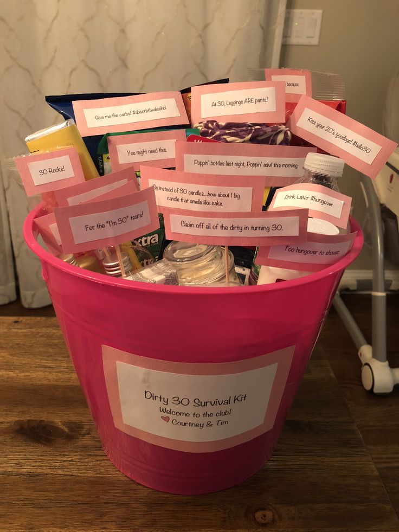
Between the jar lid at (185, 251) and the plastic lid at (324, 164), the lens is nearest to the plastic lid.
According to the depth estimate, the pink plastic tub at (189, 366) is 21 inches from the camera.
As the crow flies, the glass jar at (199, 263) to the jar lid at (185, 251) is 1 inch.
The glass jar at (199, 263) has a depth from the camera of 27 inches.
